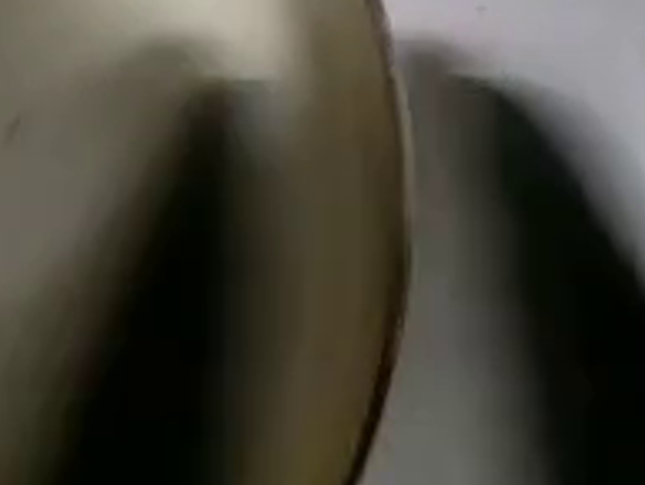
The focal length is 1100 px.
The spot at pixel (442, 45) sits 147 mm from the camera.
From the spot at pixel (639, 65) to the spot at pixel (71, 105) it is 75 mm.
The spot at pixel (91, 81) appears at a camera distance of 137 mm.
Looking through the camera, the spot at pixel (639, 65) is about 145 mm away.
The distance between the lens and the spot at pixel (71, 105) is 137 mm.
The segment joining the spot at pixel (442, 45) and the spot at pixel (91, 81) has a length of 47 mm.
